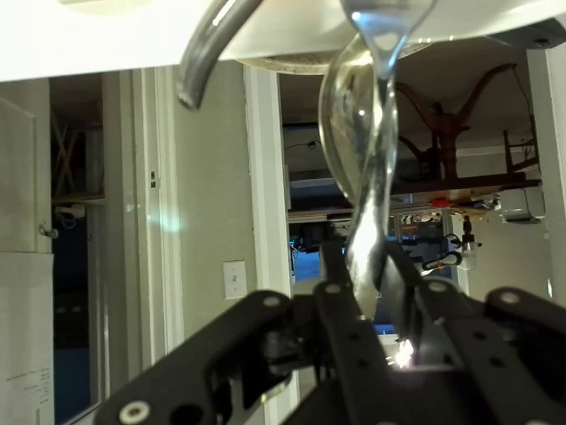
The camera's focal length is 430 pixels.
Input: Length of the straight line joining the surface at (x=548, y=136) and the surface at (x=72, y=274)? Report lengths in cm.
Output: 269.3 centimetres
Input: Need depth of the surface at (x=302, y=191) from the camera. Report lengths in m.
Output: 3.206 metres
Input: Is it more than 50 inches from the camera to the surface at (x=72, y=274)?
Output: Yes
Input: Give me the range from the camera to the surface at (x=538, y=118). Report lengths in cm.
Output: 119.0 centimetres
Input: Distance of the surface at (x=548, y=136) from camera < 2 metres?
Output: Yes
